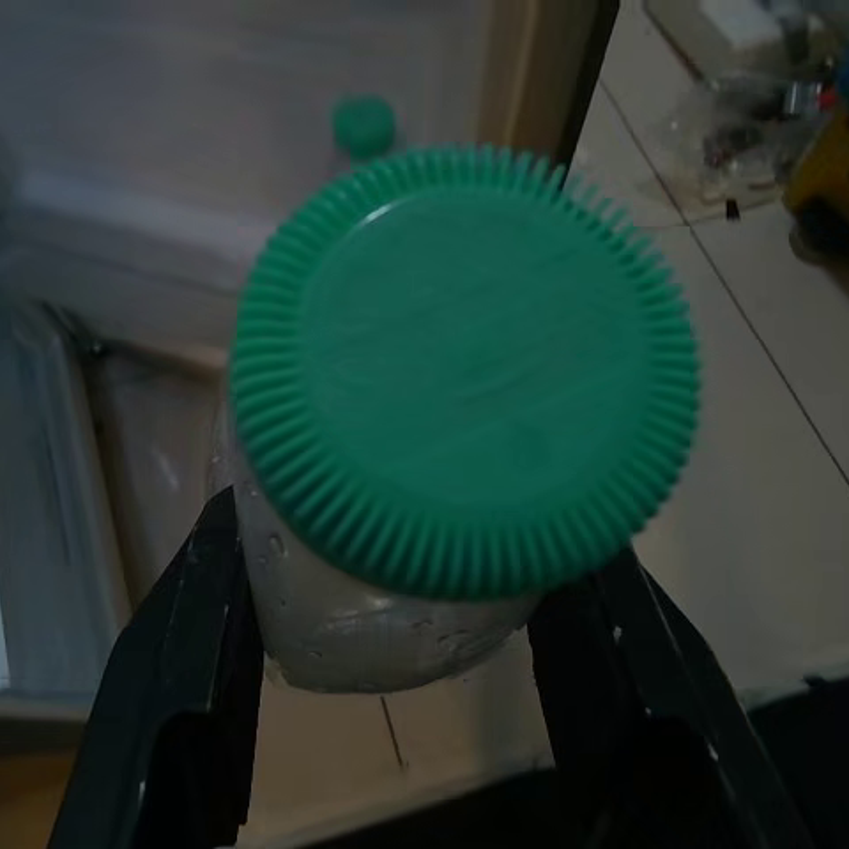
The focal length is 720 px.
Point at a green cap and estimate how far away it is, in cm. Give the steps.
Location: (466, 381)
Edge pixels: (230, 374), (697, 374)
Span in pixels = 697 - 230 = 467 px
True span ≈ 4.0 cm
Depth = focal length × true span / span in pixels = 720 × 4.0 / 467 = 6.2 cm
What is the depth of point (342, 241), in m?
0.064
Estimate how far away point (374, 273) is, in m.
0.064
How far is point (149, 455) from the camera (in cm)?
86.4
